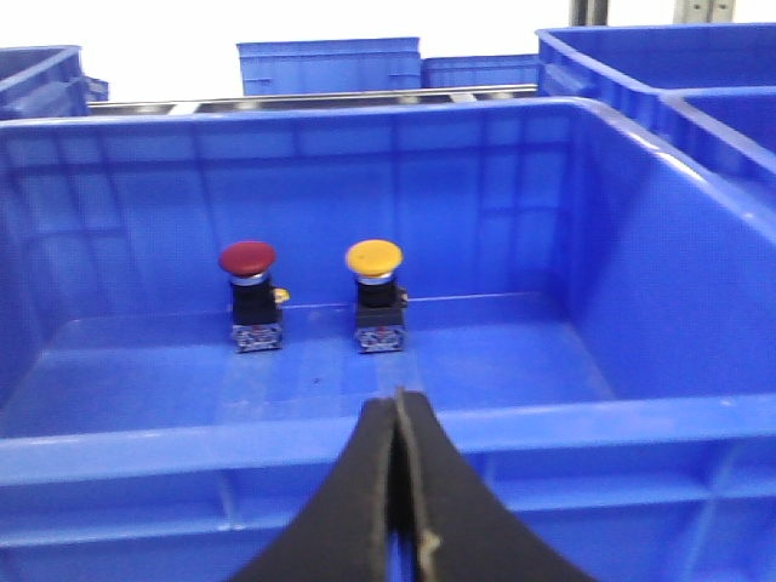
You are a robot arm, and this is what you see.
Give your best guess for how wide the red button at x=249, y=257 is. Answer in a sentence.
The width across the red button at x=249, y=257 works out to 0.037 meters.
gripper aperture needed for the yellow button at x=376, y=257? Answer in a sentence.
From the image, the width of the yellow button at x=376, y=257 is estimated at 0.038 meters.
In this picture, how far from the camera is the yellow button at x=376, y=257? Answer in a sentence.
Looking through the camera, the yellow button at x=376, y=257 is about 0.410 meters away.
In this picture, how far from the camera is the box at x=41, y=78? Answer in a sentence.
The distance from the camera to the box at x=41, y=78 is 0.590 meters.
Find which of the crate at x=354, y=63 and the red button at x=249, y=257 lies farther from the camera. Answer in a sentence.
Of the crate at x=354, y=63 and the red button at x=249, y=257, the more distant from the viewpoint is the crate.
